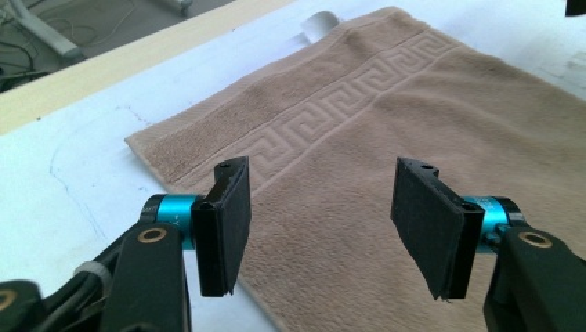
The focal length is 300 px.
Estimate depth: the point at [286, 227]. Give it in cm.
Answer: 19.8
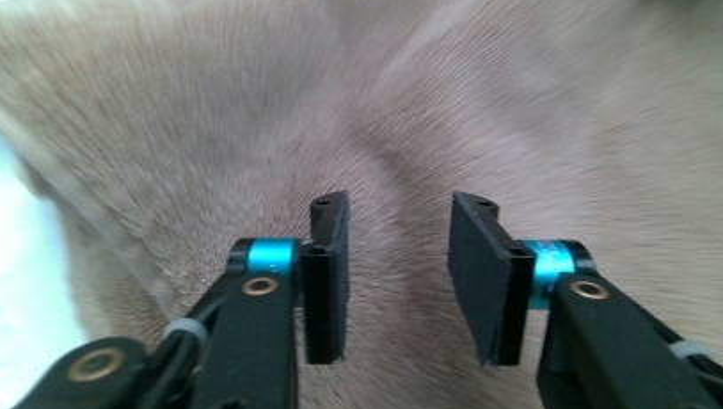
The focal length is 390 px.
Estimate depth: the point at [425, 338]. Give it in cm.
Answer: 12.8
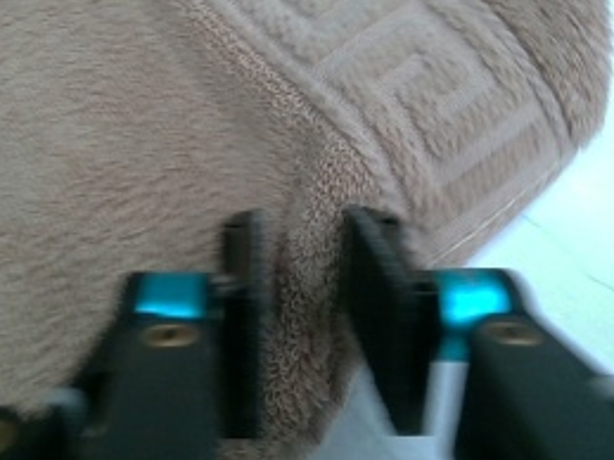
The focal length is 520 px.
Estimate depth: the point at [133, 254]. Give it in cm.
Answer: 9.9
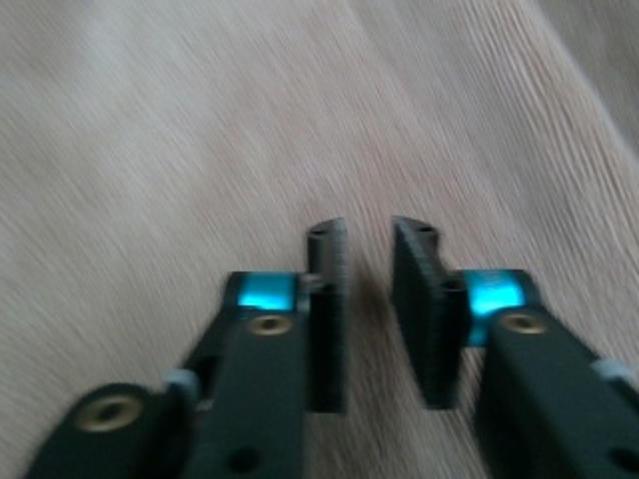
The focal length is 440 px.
Estimate depth: the point at [334, 348]. Give it in cm.
Answer: 8.4
